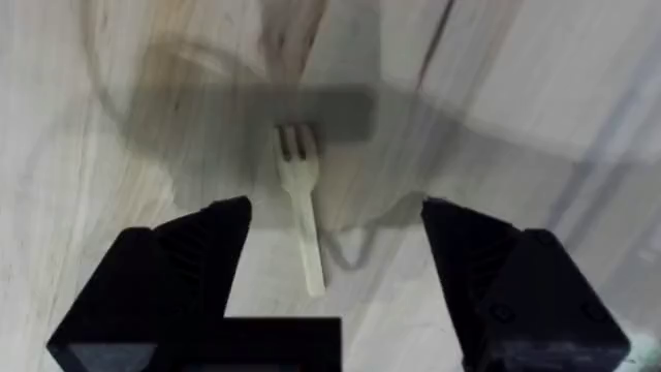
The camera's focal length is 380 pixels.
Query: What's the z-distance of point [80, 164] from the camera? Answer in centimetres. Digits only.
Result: 20.9
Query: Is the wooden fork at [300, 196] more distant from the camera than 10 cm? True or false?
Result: true
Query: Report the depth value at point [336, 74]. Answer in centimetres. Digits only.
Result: 19.6
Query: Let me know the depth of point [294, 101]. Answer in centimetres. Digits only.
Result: 20.1
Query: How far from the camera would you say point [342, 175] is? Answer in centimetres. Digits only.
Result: 21.8
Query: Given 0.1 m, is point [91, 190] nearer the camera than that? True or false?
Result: false
